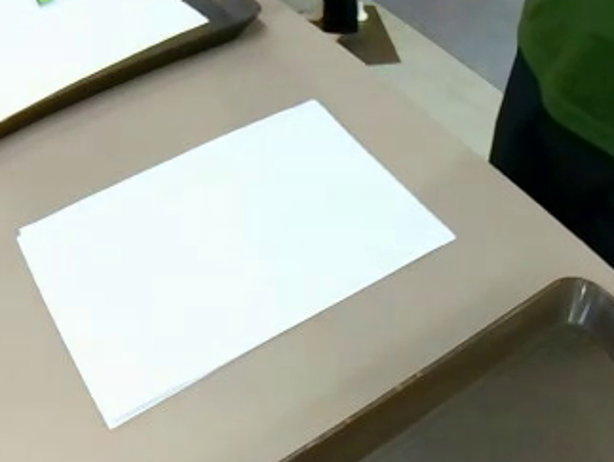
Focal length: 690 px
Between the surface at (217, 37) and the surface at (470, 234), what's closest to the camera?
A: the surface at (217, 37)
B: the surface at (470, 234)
B: the surface at (470, 234)

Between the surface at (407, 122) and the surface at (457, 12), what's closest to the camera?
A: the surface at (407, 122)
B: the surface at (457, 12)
A: the surface at (407, 122)

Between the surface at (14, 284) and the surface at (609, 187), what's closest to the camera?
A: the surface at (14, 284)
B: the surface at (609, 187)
A: the surface at (14, 284)

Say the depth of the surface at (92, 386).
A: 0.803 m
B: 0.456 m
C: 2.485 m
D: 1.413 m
B: 0.456 m

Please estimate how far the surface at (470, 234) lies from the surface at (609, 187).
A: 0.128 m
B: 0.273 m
B: 0.273 m

